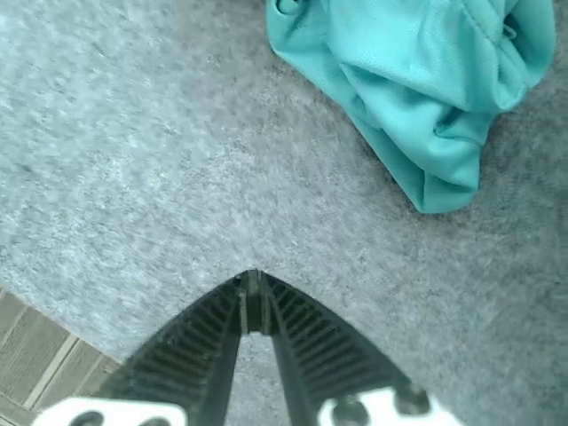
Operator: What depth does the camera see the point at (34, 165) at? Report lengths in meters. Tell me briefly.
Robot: In camera coordinates, the point at (34, 165) has a depth of 0.23 m.
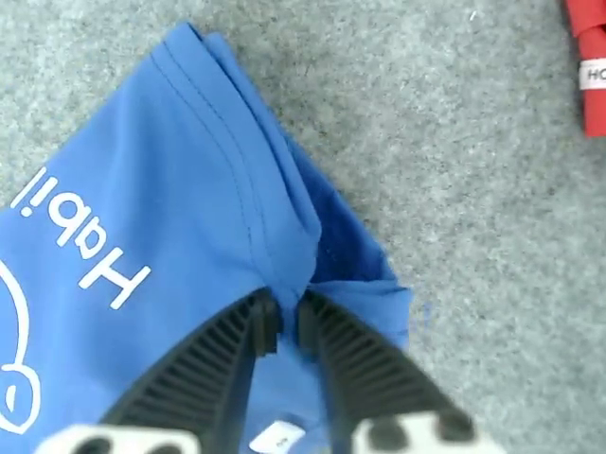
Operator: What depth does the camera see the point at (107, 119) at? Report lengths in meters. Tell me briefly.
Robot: In camera coordinates, the point at (107, 119) has a depth of 0.15 m.
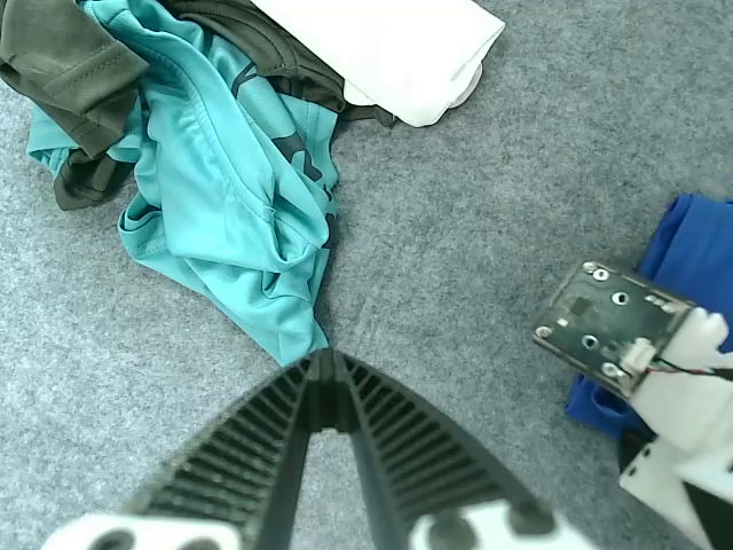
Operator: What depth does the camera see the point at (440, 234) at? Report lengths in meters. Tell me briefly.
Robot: In camera coordinates, the point at (440, 234) has a depth of 0.31 m.
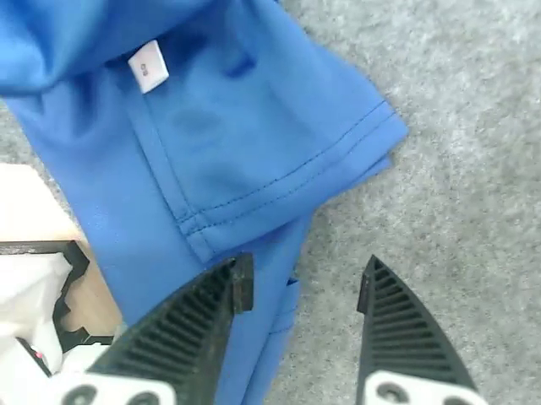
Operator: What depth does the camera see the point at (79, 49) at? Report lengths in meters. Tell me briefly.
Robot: In camera coordinates, the point at (79, 49) has a depth of 0.11 m.
